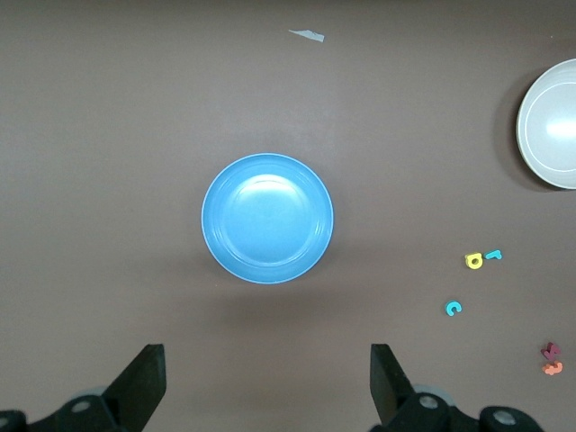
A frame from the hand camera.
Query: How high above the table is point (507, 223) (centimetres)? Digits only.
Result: 0.0
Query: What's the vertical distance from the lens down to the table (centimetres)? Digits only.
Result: 54.6
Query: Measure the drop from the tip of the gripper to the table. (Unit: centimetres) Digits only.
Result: 38.8
